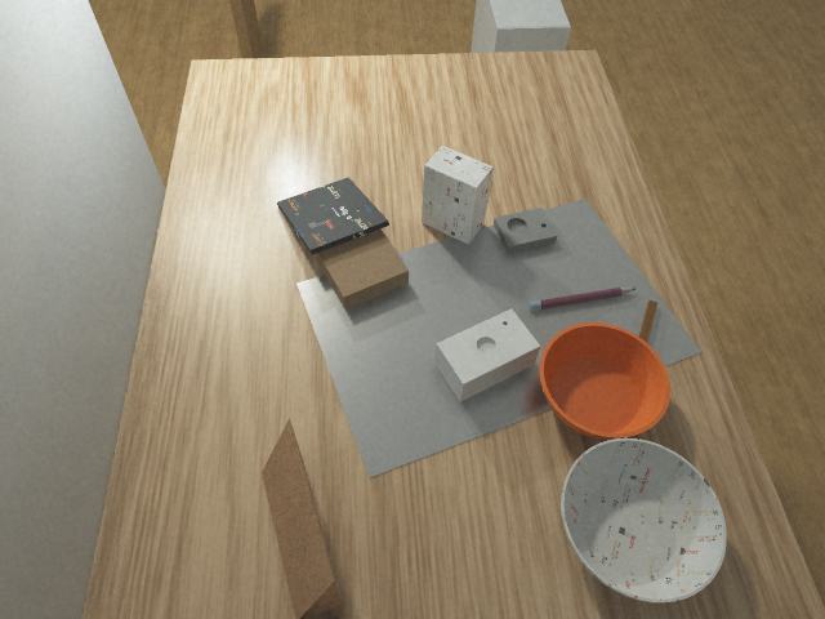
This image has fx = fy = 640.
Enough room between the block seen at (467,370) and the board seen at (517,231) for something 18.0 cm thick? no
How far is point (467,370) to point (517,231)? approx. 23.5 cm
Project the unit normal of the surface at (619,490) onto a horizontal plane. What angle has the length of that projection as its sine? approx. 0°
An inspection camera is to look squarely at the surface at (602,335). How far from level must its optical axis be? approx. 20°
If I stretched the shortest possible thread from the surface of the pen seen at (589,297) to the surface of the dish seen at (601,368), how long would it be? approx. 5.9 cm
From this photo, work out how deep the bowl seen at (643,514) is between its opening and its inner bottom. approx. 4.2 cm
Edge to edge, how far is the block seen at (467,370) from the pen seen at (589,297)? approx. 3.7 cm
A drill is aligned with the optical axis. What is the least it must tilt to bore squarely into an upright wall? approx. 55°
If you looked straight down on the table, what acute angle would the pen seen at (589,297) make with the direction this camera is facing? approx. 76°
